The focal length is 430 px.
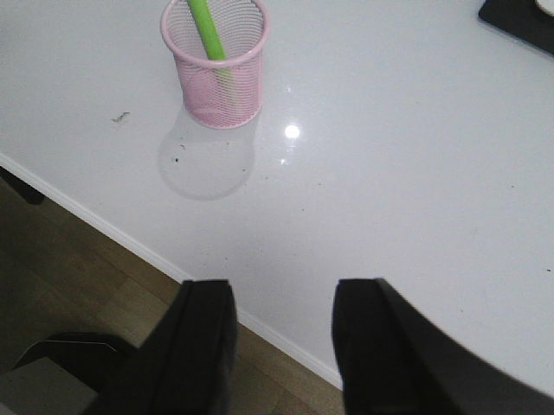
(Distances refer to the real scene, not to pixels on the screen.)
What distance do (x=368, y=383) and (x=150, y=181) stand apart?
355 millimetres

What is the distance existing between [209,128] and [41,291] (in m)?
0.978

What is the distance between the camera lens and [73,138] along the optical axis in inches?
16.46

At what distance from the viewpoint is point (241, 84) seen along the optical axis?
37.4cm

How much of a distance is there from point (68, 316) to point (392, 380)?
123.3 centimetres

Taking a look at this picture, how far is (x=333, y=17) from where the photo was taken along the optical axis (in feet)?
1.634

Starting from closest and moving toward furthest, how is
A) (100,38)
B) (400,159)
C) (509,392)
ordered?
(509,392) → (400,159) → (100,38)

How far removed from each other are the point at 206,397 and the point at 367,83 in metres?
0.435

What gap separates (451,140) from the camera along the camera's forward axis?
438 mm

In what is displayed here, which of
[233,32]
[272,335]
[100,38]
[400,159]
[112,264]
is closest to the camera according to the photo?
[272,335]

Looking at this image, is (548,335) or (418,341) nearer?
(418,341)

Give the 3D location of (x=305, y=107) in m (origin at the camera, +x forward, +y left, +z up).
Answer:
(0.446, -0.032, 0.094)

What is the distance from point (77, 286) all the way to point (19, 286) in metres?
0.153

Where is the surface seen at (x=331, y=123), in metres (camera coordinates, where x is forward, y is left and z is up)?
(0.440, -0.059, 0.077)

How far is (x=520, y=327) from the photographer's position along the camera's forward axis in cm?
36.6

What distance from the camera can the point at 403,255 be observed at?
38.7cm

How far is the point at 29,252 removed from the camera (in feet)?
3.937

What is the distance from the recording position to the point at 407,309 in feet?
0.312

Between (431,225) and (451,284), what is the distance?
5.6cm

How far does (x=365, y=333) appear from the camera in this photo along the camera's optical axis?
0.302ft

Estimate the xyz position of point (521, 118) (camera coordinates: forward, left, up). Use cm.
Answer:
(45.4, -26.1, 8.4)

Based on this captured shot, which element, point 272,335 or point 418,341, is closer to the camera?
point 418,341

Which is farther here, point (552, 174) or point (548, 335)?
point (552, 174)
